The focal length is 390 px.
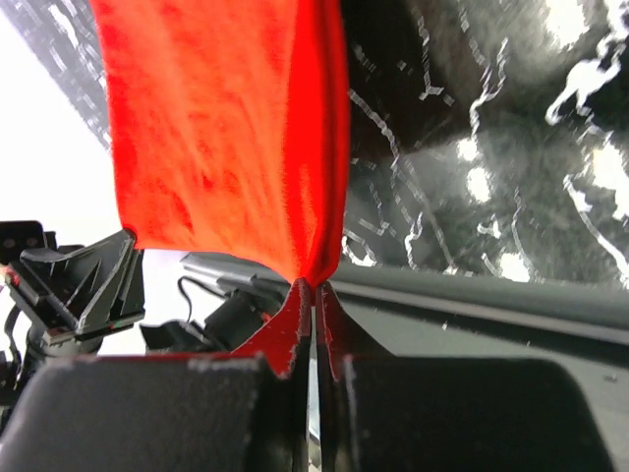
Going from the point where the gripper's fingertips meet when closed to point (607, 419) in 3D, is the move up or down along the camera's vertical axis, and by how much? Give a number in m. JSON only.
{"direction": "down", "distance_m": 0.066}

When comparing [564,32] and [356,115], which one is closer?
[564,32]

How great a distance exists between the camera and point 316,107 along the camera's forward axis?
0.150 meters

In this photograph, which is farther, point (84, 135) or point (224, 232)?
point (84, 135)

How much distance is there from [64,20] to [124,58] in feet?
0.728

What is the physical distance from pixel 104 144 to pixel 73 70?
141mm

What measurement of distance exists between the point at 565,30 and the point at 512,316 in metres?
0.130

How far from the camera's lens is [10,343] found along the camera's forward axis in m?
0.323

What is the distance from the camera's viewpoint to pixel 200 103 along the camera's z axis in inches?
8.86

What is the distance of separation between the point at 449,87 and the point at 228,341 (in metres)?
0.392

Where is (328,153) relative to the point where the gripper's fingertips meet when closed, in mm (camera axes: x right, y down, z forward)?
(6, -54, 5)

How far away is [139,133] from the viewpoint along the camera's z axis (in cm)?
25.9

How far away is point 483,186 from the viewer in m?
0.156

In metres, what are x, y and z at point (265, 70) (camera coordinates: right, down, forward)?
(-0.025, -0.080, 0.180)

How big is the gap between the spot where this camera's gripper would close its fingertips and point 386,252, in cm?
9.4

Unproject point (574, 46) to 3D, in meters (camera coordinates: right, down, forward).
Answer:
(0.072, -0.054, 0.107)

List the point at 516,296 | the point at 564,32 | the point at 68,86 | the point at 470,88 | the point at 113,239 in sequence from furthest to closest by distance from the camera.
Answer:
the point at 68,86 → the point at 113,239 → the point at 516,296 → the point at 470,88 → the point at 564,32

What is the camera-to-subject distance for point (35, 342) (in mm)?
316

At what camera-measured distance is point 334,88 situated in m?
0.148

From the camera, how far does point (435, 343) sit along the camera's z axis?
253 millimetres

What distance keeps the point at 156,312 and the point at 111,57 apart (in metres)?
0.557

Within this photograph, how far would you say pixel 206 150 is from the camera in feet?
0.771

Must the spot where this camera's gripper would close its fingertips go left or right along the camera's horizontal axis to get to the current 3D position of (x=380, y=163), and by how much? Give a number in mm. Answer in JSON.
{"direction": "right", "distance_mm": 33}

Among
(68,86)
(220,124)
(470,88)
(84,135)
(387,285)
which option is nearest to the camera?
(470,88)

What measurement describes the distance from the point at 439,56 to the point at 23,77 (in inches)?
28.16

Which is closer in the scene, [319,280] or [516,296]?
[319,280]

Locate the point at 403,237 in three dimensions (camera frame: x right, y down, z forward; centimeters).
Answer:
(4.7, -0.1, 21.3)
